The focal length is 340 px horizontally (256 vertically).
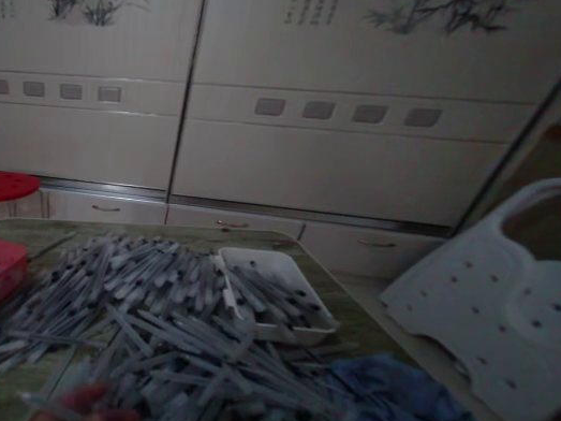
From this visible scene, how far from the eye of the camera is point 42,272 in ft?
1.577

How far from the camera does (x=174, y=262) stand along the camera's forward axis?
580 millimetres

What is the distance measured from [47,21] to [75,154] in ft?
2.016

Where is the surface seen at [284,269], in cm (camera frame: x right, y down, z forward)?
(0.2, 13.7, 67.5)

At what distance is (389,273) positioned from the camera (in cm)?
165.7

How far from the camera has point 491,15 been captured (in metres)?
1.127

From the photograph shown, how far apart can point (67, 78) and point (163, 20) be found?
0.413 meters

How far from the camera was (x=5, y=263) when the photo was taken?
46.0 centimetres

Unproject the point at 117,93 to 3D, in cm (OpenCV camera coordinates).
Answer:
(-53.1, -55.0, 106.8)

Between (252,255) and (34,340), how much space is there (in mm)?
402

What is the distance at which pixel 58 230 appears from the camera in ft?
2.070

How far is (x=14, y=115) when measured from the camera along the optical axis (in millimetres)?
1032

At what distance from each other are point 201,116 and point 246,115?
0.493 ft

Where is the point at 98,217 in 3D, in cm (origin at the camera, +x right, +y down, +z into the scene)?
(-72.2, 5.4, 129.6)

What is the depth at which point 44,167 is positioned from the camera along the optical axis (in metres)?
1.164

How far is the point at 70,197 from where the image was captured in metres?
1.232
